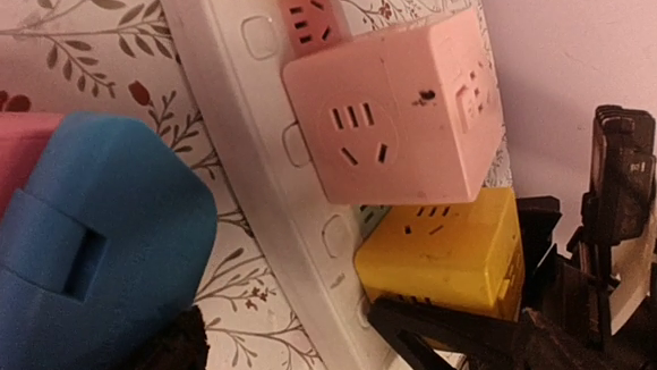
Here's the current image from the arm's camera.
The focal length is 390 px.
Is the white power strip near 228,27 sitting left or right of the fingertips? Left
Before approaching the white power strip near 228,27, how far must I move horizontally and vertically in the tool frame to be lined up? 0.043 m to the left; 0.070 m up
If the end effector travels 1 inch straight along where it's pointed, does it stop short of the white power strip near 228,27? Yep
